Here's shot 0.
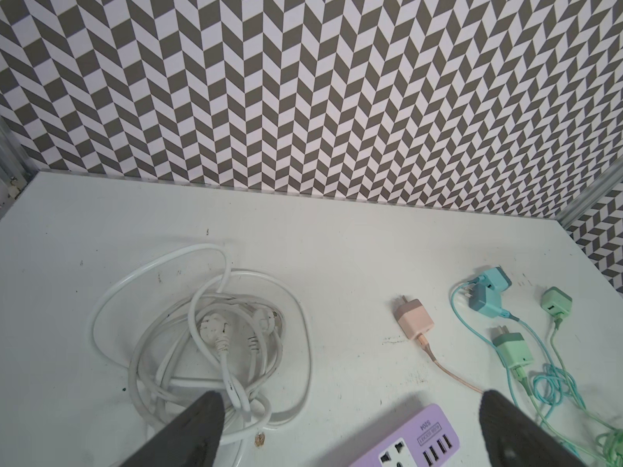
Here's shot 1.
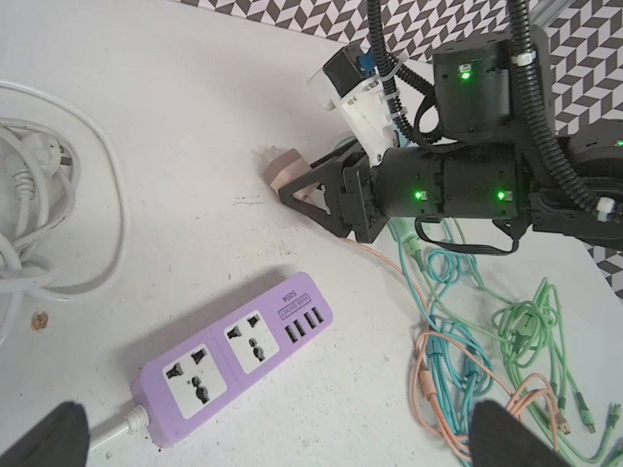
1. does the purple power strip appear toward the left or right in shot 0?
right
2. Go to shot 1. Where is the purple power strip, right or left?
left
